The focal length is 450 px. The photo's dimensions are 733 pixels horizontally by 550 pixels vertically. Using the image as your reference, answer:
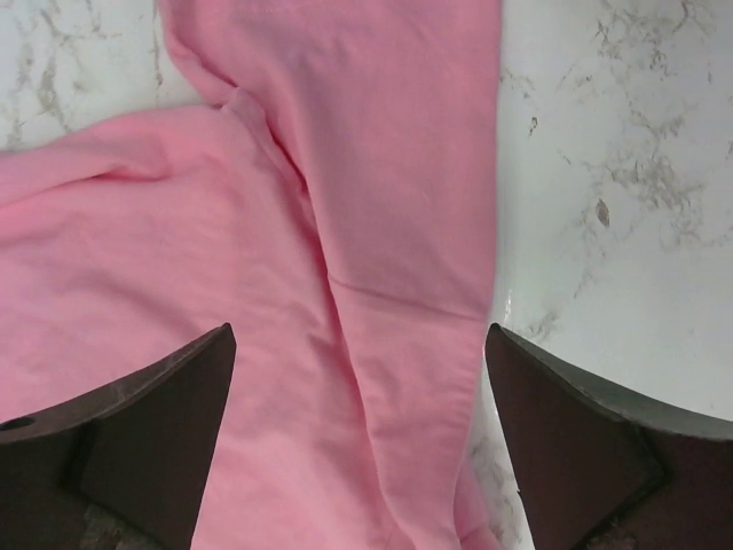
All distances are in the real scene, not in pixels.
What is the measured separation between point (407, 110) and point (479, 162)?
4.5 centimetres

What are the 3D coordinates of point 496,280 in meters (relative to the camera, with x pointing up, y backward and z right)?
(-0.002, -0.230, 0.068)

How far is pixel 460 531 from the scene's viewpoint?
0.709ft

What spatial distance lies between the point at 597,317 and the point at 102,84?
0.30m

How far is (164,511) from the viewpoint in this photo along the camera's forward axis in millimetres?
98

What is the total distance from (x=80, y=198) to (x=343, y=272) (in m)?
0.17

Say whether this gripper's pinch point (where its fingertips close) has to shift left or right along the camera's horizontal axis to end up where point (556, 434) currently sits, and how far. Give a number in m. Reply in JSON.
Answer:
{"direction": "right", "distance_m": 0.043}

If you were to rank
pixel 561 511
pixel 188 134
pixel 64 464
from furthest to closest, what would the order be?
pixel 188 134 → pixel 561 511 → pixel 64 464

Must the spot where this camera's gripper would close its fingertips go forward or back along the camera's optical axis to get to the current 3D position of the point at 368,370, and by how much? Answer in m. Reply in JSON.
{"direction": "forward", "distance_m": 0.088}

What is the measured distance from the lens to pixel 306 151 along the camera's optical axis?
0.772ft

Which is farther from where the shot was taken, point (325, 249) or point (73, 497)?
point (325, 249)

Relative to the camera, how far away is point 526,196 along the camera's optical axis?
224mm

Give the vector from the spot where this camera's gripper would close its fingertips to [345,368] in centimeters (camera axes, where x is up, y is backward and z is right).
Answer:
(-2.9, -9.5, -0.9)

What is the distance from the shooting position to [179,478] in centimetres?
10.5

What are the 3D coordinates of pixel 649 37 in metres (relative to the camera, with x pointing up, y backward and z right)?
(0.112, -0.207, 0.134)

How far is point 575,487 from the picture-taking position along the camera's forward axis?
0.288ft

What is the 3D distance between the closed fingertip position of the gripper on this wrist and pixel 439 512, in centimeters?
10.2

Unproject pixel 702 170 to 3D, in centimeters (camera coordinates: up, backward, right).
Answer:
(5.0, -20.9, 16.0)

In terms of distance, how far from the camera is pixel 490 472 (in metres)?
0.24

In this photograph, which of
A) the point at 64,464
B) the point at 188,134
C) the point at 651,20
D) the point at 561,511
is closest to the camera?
the point at 64,464

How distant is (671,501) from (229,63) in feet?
0.85

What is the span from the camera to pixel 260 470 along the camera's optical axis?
0.26 m

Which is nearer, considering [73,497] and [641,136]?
[73,497]

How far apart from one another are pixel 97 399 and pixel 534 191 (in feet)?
0.67

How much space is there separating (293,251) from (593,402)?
7.18 inches

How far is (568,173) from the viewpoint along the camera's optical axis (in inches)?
8.64

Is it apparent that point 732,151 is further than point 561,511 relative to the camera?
Yes
